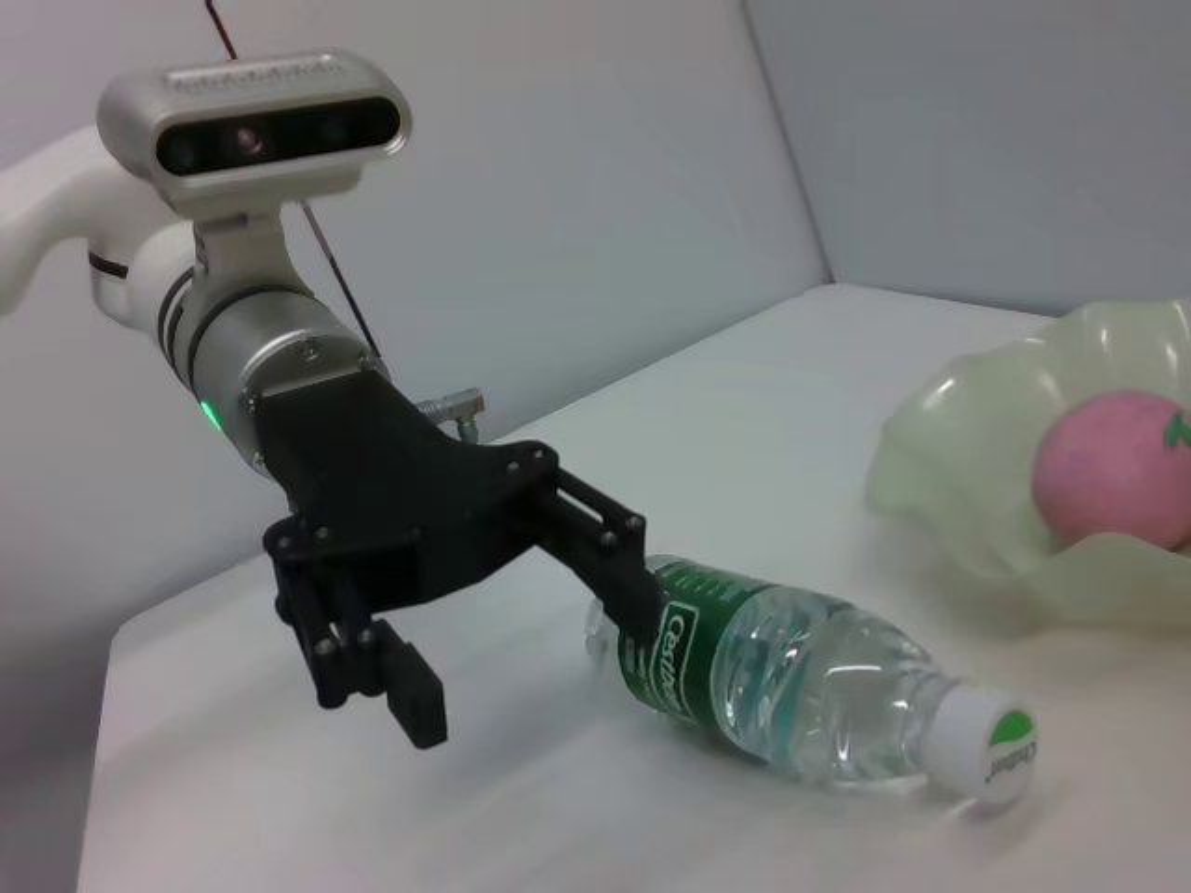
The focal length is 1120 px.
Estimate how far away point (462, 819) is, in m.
0.44
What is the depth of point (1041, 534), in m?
0.46
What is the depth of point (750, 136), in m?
0.86
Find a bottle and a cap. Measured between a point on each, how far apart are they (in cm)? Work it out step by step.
Bottle: at (804, 679), depth ≈ 36.0 cm
Cap: at (981, 735), depth ≈ 31.9 cm
Difference in the image plane ≈ 4.3 cm
Depth difference = 36.0 − 31.9 = 4.1 cm
Total distance = √(difference in the image plane² + depth difference²) = √(4.3² + 4.1²) = 5.9 cm
